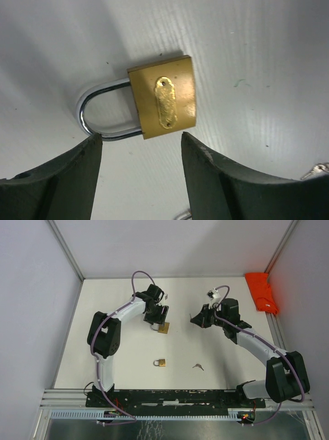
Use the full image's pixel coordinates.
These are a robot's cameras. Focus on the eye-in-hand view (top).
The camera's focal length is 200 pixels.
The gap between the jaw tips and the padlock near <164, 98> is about 1.4 inches.
